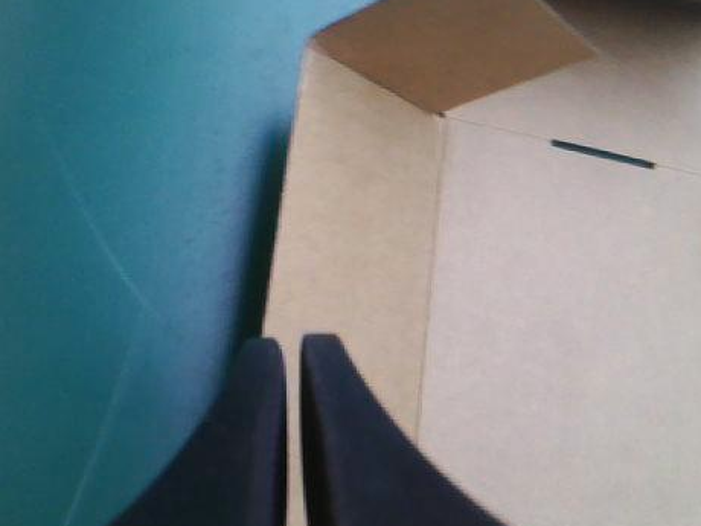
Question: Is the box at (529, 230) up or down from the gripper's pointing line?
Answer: down

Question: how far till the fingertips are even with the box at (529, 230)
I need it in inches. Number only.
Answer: 10.0

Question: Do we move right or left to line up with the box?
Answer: right

